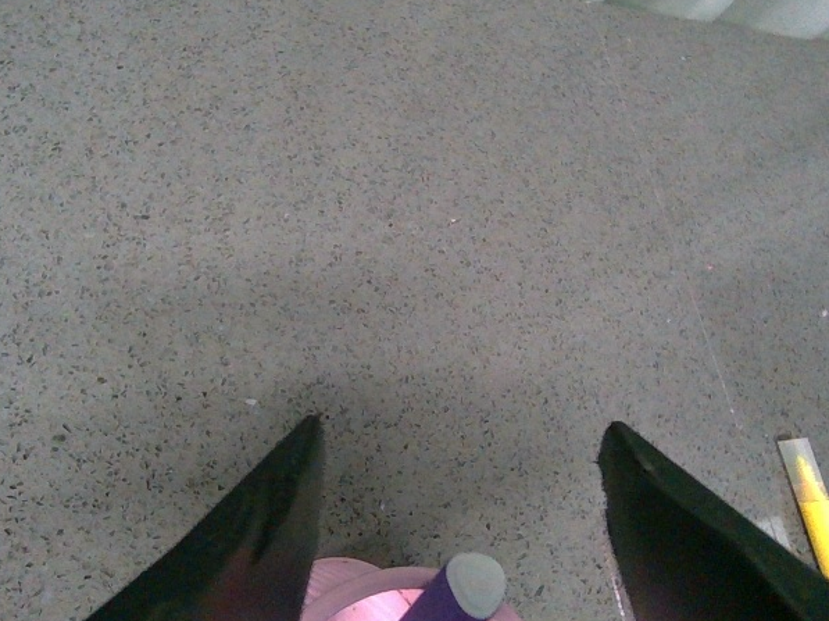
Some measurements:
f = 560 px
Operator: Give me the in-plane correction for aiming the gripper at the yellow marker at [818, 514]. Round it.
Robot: right: 22 centimeters / down: 18 centimeters
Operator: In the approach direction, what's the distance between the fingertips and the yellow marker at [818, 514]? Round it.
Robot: 13 centimeters
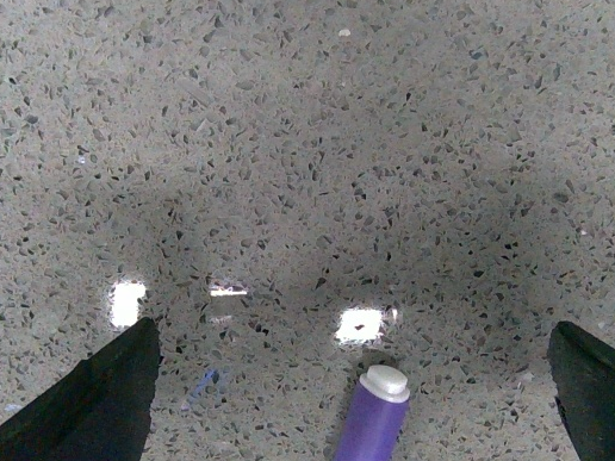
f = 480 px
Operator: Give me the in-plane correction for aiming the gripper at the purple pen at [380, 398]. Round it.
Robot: right: 1 centimeter / down: 3 centimeters
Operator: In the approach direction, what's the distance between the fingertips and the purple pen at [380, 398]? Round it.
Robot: 1 centimeter
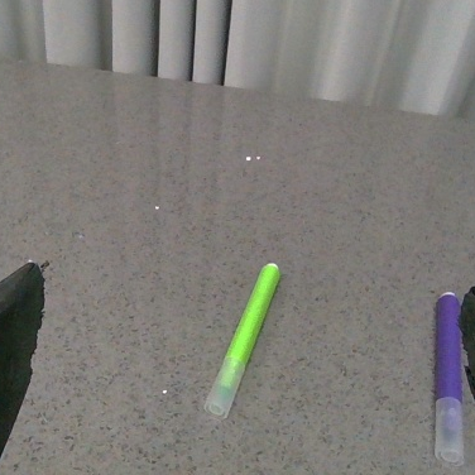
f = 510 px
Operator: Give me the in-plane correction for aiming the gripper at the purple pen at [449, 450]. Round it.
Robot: right: 13 centimeters / down: 21 centimeters
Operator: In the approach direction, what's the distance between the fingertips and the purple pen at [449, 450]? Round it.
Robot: 9 centimeters
